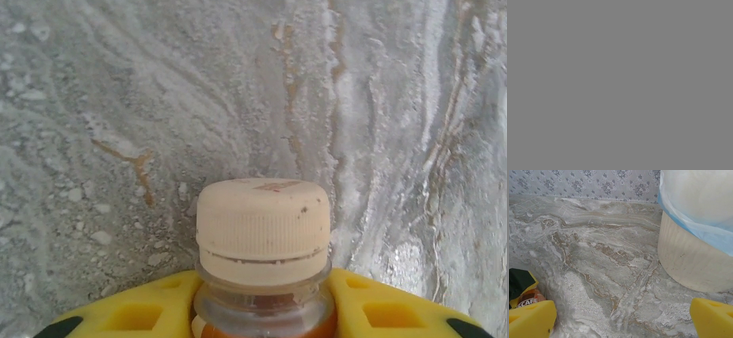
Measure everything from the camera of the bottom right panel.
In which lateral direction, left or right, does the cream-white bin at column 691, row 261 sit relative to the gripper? I'm going with right.
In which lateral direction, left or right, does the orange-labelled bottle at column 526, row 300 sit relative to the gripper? I'm going with left.
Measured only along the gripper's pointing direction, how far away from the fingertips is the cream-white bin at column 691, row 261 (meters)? 0.123 meters more.
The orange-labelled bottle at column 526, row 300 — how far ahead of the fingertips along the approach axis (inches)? 5.9 inches from the fingertips.
